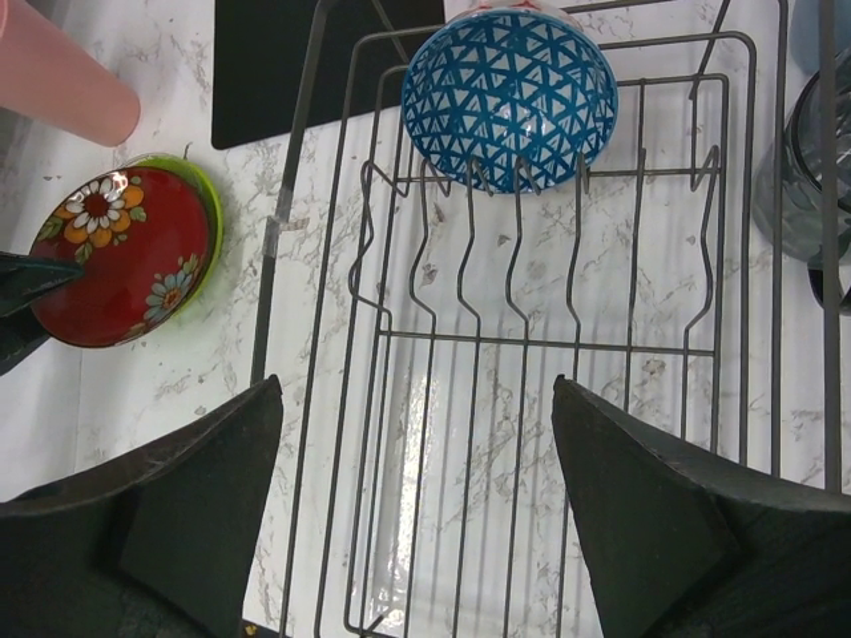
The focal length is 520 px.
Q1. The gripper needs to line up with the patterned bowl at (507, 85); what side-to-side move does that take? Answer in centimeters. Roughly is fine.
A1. right by 6 centimetres

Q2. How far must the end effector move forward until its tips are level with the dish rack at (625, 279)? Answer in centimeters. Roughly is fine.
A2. 15 centimetres

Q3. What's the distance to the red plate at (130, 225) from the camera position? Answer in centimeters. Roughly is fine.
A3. 44 centimetres

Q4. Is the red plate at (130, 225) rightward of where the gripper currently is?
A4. no

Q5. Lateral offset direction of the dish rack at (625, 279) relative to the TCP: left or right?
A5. right

